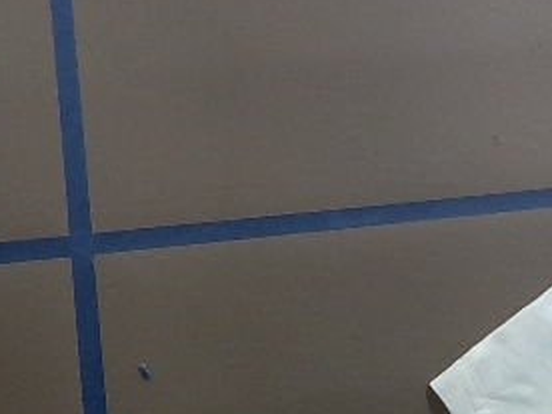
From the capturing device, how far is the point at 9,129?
1.480 ft

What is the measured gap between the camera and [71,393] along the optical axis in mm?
423

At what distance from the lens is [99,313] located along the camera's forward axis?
1.419 feet

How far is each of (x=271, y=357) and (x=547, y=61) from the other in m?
0.209

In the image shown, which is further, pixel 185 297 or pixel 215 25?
pixel 215 25

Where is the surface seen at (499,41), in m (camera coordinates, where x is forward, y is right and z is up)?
(0.476, 0.115, 0.086)

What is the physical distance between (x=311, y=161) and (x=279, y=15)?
0.077 meters

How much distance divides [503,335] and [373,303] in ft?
0.213

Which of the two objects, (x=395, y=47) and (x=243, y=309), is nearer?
(x=243, y=309)

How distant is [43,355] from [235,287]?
0.089 m

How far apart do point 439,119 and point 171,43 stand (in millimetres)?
136

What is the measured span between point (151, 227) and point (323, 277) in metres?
0.083

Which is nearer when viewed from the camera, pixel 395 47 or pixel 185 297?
pixel 185 297

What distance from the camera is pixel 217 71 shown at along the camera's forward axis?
0.464 m

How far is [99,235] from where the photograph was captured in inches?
17.37

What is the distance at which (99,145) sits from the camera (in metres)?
0.452

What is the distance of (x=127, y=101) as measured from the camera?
18.01 inches

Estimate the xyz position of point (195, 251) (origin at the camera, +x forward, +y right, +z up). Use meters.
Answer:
(0.441, -0.037, -0.021)

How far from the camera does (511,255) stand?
0.449 metres

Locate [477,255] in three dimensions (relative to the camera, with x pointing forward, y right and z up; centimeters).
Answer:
(44.8, 9.8, -2.3)

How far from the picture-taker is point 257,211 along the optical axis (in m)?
0.448
